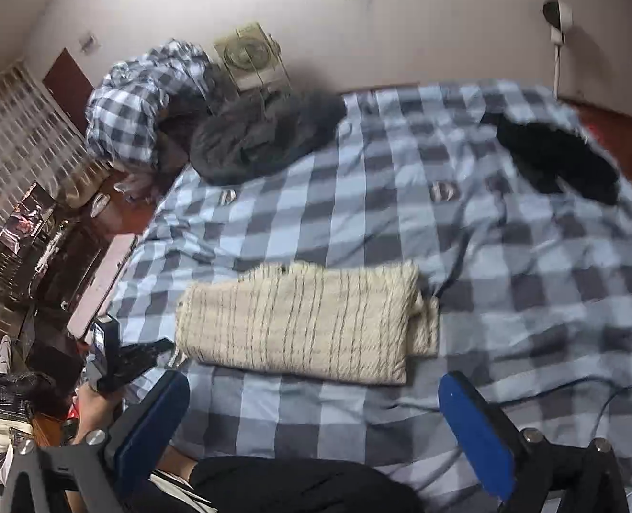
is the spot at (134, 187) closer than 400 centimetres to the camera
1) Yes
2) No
1)
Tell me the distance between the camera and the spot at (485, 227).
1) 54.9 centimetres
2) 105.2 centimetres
1)
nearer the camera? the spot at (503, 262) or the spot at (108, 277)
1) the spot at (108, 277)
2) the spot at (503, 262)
2)
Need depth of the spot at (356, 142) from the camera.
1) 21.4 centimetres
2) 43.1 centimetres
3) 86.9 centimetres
3)
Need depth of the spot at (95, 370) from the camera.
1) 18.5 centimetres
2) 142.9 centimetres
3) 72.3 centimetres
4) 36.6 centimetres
4)
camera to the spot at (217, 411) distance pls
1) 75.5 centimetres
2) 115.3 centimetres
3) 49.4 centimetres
3)
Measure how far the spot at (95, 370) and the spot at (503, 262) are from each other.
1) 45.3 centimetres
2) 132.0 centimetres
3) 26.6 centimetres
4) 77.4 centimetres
4)
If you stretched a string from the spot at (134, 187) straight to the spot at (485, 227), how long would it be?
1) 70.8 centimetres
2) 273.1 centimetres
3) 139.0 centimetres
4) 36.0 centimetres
2)
